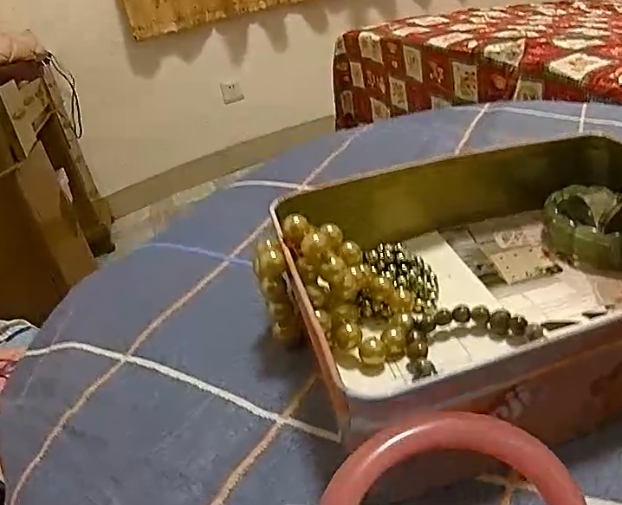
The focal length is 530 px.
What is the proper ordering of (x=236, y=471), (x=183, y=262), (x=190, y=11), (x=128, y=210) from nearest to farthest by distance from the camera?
(x=236, y=471)
(x=183, y=262)
(x=190, y=11)
(x=128, y=210)

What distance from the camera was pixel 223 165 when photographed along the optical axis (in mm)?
2380

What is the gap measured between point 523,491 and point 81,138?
229.5cm

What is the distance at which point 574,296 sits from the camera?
0.23 m

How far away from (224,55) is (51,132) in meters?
0.83

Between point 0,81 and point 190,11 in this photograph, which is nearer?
point 0,81

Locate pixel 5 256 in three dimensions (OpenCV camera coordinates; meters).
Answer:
(-0.660, -0.025, 1.030)

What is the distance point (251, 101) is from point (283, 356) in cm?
223.5

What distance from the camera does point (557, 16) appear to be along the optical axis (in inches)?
48.54

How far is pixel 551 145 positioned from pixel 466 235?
7.4 centimetres

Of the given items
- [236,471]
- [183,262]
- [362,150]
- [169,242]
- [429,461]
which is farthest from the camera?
[362,150]

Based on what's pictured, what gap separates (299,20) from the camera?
2227 millimetres

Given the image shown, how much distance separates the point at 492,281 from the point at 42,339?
28.2 centimetres

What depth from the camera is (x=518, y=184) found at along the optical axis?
291 millimetres

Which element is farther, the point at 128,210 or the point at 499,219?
the point at 128,210

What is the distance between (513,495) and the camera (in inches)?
5.85

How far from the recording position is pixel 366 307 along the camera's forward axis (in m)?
0.23

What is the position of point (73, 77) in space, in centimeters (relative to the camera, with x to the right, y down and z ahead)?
(-96.6, -77.7, 199.0)

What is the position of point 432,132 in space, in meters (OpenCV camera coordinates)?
(0.100, -0.104, 0.435)

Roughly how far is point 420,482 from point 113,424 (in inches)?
5.06

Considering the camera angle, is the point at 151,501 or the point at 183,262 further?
the point at 183,262

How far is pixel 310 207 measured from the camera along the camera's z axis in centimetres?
27.1

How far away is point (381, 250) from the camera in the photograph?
0.25 meters
